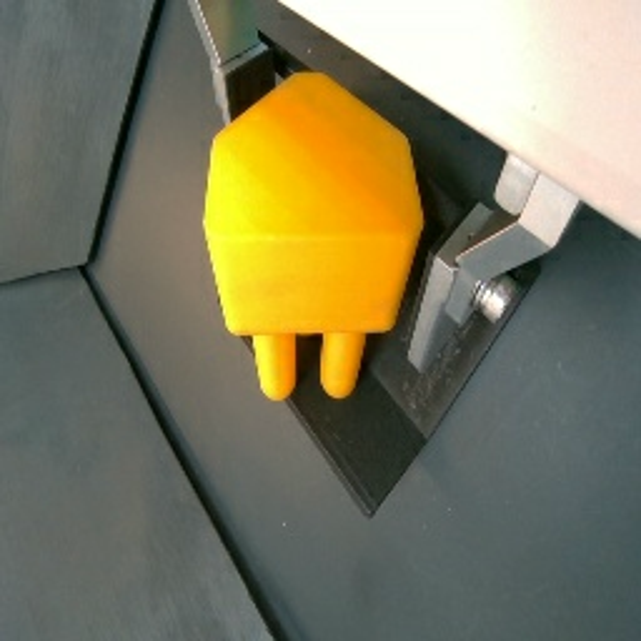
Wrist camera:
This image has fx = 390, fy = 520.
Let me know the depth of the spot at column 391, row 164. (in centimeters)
approximately 12.2 cm
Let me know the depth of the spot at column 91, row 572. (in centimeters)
approximately 26.9 cm
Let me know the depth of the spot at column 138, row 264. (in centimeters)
approximately 32.4 cm
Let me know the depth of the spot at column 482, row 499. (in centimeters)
approximately 18.5 cm
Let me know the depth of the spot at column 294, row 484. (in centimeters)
approximately 24.7 cm
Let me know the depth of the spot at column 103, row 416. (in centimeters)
approximately 31.1 cm
